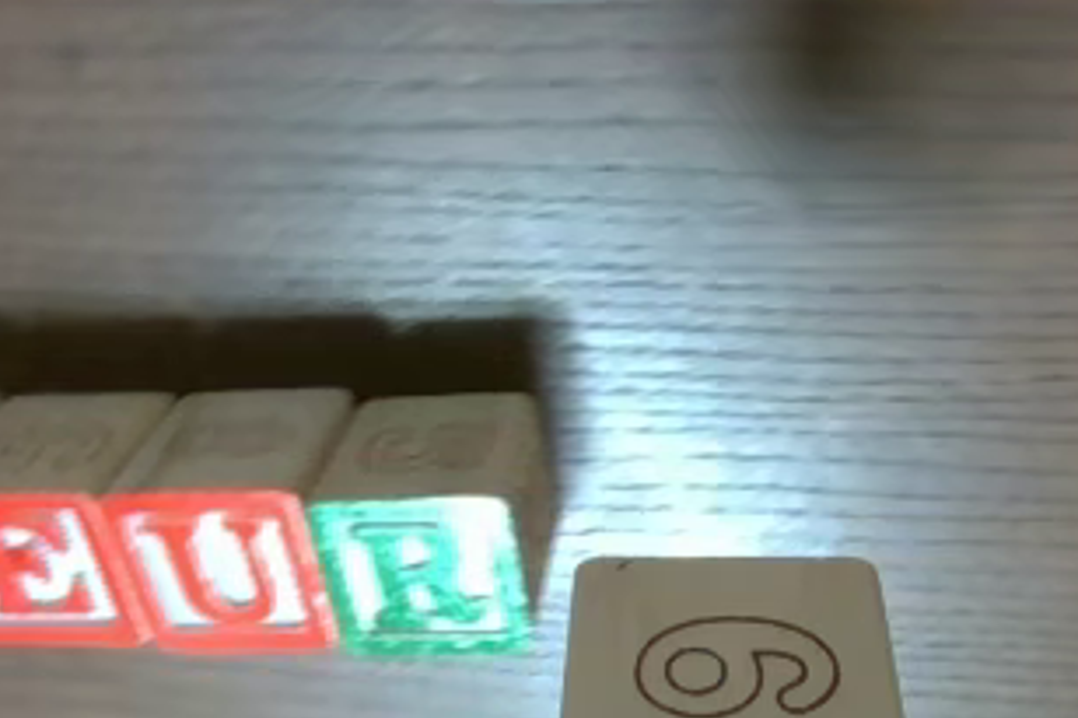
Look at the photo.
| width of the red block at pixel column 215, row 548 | 0.028 metres |
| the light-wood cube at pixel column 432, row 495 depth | 0.162 metres |
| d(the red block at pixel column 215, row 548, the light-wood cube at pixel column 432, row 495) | 0.034 metres |
